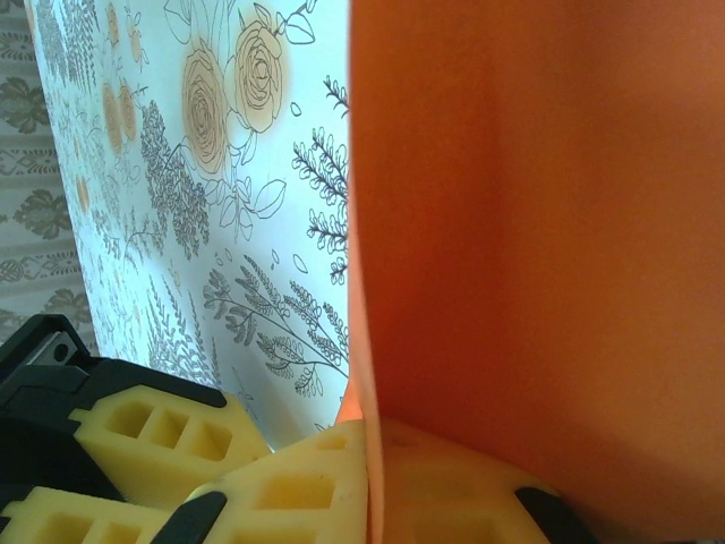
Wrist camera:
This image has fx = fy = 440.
What's the depth to point (330, 152) (mm)? A rough figure will do.
Answer: about 93 millimeters
What depth would a depth sensor at the camera report for point (288, 524) (mm)? A rough figure will do.
Answer: about 57 millimeters
What's the depth of point (244, 489) in this frame (mm)? A rough figure will do.
Answer: about 64 millimeters
Which sits in front relative to the camera, point (372, 474) or point (105, 513)?
Answer: point (372, 474)
What distance separates point (444, 90) from point (372, 474) (mm)? A rough figure will do.
Answer: about 60 millimeters
